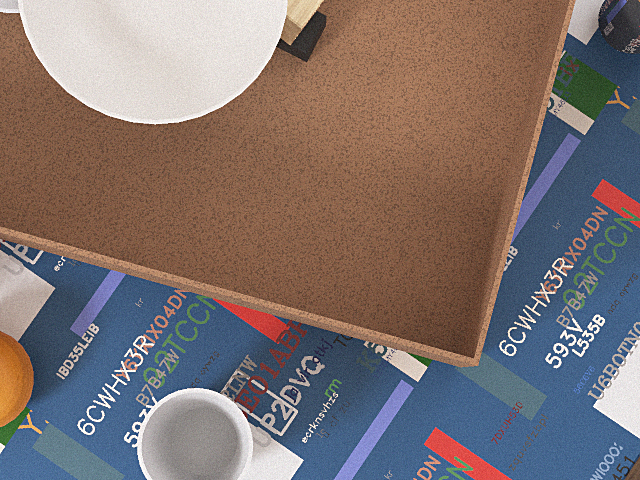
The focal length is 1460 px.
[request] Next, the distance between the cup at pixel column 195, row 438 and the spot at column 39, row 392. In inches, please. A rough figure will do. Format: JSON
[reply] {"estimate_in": 5}
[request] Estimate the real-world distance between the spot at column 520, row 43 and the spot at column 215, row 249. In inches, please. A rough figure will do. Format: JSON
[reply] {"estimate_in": 11}
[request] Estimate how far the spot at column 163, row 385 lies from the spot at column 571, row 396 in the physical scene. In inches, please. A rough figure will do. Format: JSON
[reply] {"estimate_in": 12}
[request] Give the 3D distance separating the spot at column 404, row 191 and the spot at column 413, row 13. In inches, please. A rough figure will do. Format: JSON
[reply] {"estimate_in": 6}
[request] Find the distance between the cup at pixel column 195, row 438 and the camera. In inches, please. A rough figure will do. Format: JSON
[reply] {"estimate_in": 44}
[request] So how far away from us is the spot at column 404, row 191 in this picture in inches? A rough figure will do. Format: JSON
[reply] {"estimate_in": 44}
